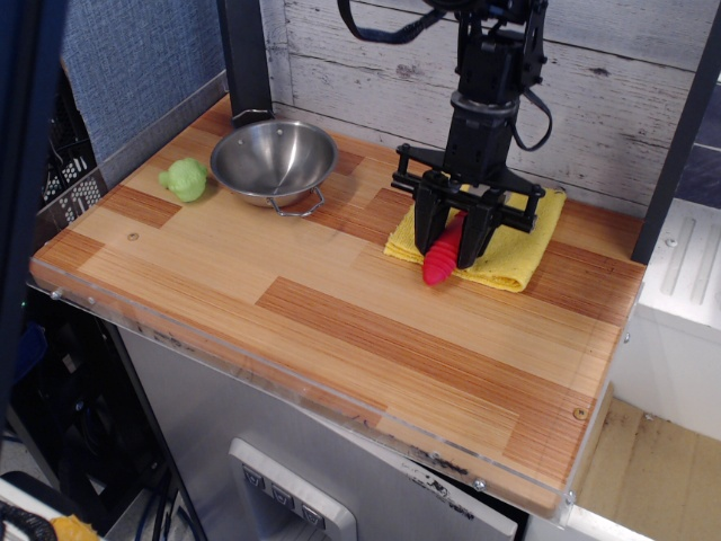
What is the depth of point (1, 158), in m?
0.146
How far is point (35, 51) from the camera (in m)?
0.144
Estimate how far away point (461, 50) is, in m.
0.410
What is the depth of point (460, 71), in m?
0.419
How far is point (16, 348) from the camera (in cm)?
16.9
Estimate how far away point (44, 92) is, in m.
0.149
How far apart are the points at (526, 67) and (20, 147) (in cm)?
31.2
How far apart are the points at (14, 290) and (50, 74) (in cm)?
5.1
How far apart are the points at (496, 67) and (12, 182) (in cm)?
30.5
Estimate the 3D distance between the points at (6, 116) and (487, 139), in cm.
31.4
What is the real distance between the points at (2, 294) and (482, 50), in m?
0.311
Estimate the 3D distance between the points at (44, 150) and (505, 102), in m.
0.310
